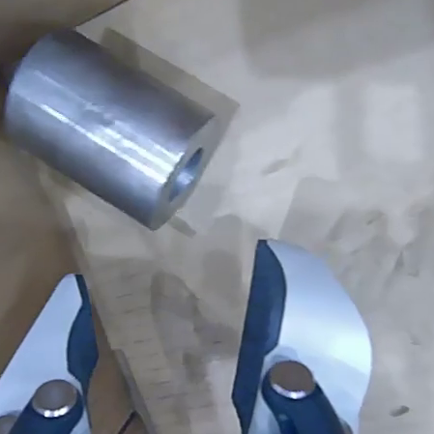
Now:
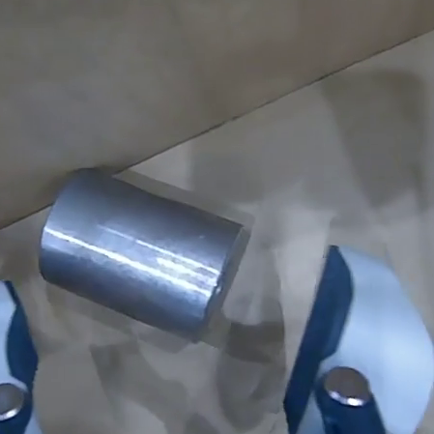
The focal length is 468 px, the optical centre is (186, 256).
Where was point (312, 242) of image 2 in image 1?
[401, 75]
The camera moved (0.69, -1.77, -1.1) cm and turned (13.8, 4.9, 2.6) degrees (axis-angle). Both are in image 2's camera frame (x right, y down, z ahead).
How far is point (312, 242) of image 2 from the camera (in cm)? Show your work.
Same point in image 1: (401, 75)
Lens distortion: too large to triangulate
Depth ≈ 16.2 cm
